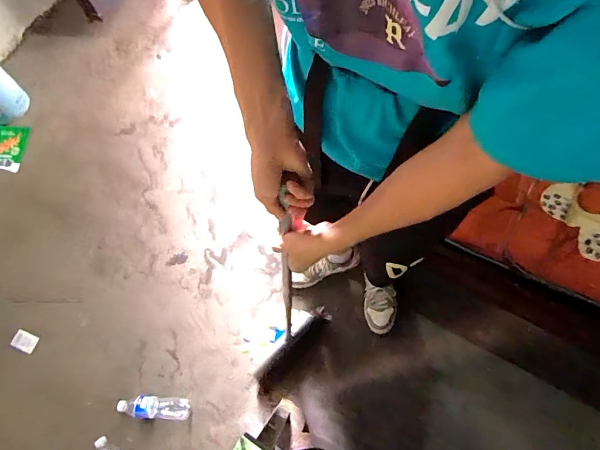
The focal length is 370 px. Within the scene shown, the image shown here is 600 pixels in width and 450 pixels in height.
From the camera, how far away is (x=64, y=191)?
1373 millimetres

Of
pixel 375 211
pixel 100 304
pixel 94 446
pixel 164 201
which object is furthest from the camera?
pixel 164 201

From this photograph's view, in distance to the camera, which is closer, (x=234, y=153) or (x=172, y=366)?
(x=172, y=366)

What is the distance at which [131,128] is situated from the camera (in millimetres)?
1443

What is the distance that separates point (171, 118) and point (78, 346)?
890 millimetres

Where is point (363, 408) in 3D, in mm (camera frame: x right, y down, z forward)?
(195, 562, 1127)

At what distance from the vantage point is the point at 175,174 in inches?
55.09

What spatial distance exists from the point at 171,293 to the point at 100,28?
1.18 m

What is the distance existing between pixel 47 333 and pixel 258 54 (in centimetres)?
125.6

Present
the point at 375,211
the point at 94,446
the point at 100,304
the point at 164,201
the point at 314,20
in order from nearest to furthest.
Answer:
1. the point at 314,20
2. the point at 375,211
3. the point at 94,446
4. the point at 100,304
5. the point at 164,201

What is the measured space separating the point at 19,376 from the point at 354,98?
4.388ft

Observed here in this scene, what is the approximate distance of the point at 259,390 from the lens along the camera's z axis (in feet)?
3.72

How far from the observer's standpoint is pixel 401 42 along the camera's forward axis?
0.884 feet

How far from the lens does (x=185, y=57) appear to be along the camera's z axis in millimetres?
1536

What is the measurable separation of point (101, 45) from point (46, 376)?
129.4 centimetres

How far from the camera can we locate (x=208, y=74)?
150.0 centimetres

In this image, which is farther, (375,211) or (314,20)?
(375,211)

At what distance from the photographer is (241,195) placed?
134.7 cm

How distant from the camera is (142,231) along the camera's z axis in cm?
133.0

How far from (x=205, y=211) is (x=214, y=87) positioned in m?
0.53

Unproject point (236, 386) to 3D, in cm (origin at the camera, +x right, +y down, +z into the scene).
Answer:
(-19.9, 50.3, 114.9)

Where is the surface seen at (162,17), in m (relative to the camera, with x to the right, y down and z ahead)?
(-0.587, -0.885, 1.568)

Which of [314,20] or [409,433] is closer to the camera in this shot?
[314,20]
